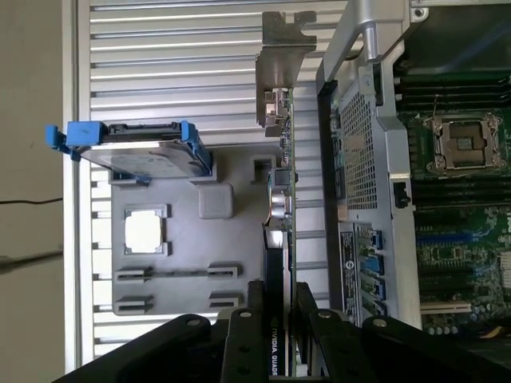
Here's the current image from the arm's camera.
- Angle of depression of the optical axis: 84°
